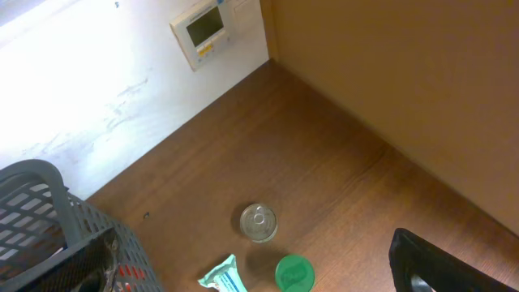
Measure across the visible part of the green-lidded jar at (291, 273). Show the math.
Actual size: about 6.3 cm
Edges: (276, 273), (314, 273)
Size in pixels = 314 - 276 = 38 px
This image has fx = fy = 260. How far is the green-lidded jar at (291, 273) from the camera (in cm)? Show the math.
Distance = focal length * actual size / size in pixels = 260 * 6.3 / 38 = 43.1 cm
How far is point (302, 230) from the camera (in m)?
0.543
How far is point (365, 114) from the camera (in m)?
0.609
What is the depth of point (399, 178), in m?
0.564
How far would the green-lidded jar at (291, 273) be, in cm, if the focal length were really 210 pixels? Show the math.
Distance = focal length * actual size / size in pixels = 210 * 6.3 / 38 = 34.8 cm
